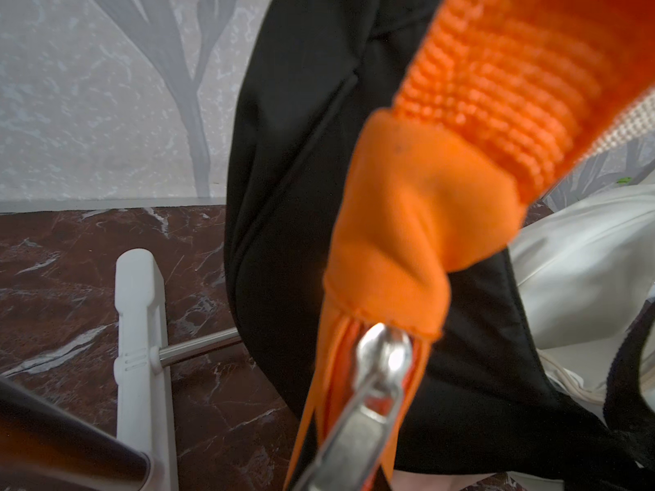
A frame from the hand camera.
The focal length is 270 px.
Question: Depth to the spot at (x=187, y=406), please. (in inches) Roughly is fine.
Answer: 10

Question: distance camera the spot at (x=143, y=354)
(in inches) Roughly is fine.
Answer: 10

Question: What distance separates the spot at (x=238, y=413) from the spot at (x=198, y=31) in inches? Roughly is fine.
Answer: 15

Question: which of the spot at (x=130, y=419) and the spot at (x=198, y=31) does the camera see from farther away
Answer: spot at (x=198, y=31)

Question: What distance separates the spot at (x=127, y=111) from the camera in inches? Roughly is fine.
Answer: 14

